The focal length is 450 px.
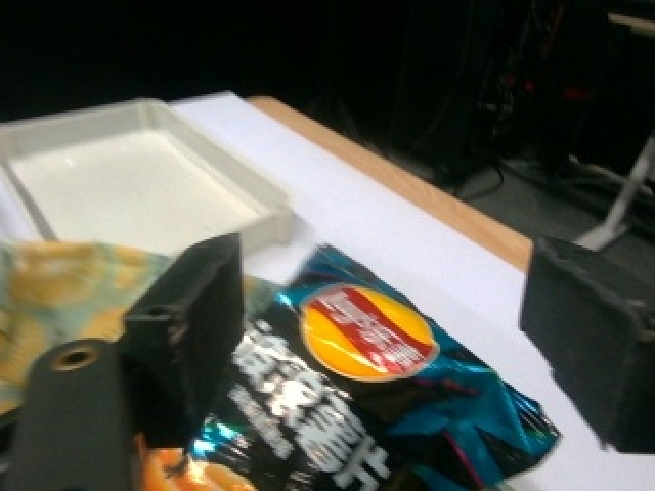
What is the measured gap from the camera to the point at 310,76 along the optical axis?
1656 mm

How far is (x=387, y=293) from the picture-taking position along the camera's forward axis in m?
0.224

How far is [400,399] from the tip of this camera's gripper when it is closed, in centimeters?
9.2

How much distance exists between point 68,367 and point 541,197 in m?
1.944

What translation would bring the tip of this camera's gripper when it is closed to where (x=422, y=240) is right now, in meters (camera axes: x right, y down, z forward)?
(0.085, -0.012, 0.337)

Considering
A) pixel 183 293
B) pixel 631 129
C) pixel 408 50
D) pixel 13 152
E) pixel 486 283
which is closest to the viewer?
pixel 183 293

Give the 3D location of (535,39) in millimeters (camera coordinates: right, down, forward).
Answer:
(864, -855, 1815)

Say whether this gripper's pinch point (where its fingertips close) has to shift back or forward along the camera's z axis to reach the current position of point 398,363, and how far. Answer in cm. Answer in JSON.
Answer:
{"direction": "forward", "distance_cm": 7.2}

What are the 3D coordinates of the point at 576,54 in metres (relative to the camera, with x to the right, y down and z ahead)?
(0.991, -0.763, 1.734)

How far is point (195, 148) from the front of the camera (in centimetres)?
54.9

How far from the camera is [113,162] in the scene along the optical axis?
53.7 cm

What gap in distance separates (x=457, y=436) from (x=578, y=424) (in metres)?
0.151

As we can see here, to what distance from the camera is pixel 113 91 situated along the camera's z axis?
128.4cm

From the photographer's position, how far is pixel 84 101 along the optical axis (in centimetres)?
125.3

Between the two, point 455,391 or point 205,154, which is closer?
point 455,391

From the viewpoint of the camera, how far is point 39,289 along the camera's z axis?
0.792 feet

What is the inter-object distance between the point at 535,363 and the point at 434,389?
18.9 centimetres

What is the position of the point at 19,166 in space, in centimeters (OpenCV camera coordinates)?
(-34.8, -8.9, 50.9)

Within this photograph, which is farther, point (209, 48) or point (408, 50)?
point (408, 50)

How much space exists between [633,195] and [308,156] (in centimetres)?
138.9

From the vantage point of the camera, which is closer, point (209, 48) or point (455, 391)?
point (455, 391)

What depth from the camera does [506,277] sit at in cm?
41.3

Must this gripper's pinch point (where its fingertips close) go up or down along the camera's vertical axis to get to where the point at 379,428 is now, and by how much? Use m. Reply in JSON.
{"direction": "down", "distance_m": 0.068}

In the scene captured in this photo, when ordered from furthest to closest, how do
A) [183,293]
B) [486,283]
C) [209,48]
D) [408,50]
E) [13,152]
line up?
[408,50] > [209,48] > [13,152] > [486,283] > [183,293]

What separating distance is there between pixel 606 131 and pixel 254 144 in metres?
1.811

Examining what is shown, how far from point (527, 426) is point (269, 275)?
26.0 centimetres

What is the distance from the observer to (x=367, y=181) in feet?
1.770
